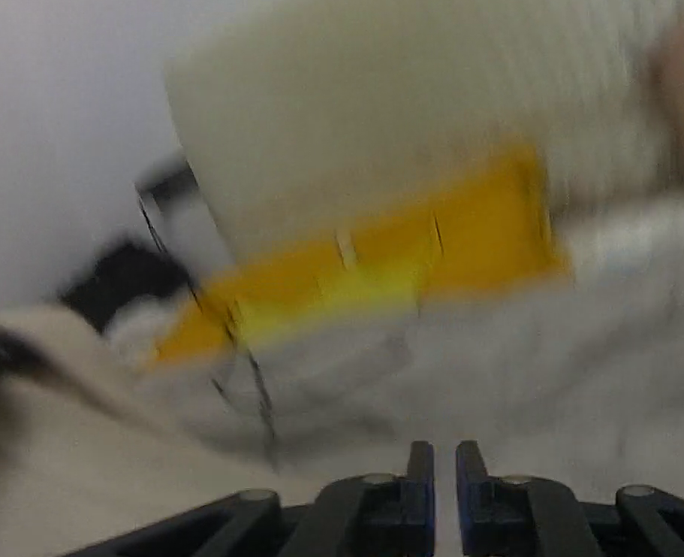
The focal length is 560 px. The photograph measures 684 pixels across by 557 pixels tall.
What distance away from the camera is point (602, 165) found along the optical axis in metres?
0.785

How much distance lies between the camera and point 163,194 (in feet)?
4.043

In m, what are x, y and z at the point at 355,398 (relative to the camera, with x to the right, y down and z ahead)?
(0.011, 0.108, 0.495)

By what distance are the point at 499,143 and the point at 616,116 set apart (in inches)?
7.46

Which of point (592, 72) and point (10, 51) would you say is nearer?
point (592, 72)

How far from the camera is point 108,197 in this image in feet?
4.263

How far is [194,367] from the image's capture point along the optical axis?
681 mm

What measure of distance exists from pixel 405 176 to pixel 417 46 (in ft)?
0.713

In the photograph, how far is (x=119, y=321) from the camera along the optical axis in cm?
108.6

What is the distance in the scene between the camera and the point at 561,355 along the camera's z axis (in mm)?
417

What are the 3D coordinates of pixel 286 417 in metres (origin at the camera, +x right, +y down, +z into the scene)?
(-0.056, 0.131, 0.523)

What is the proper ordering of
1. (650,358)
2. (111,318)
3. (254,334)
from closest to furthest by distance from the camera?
(650,358), (254,334), (111,318)

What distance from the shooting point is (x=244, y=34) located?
93.7 centimetres

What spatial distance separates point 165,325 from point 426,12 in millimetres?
713

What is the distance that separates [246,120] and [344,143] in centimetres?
19.8

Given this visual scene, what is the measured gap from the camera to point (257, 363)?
1.974 ft

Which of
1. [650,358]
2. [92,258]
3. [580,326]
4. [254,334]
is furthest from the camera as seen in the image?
[92,258]

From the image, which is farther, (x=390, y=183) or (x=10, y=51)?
(x=10, y=51)

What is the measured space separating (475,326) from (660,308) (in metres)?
0.163

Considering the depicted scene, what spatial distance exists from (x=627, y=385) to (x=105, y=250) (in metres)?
1.264

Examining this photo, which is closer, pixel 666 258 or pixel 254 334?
pixel 666 258

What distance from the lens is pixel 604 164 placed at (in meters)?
0.783

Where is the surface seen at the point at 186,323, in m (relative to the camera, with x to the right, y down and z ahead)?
(-0.257, 0.070, 0.892)
